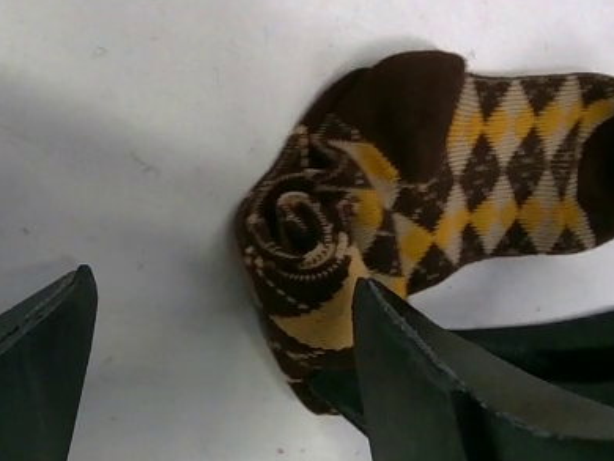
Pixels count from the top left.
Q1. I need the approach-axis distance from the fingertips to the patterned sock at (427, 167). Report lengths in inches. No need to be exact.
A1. 3in more.

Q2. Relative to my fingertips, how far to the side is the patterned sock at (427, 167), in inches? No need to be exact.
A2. Around 3in to the right.

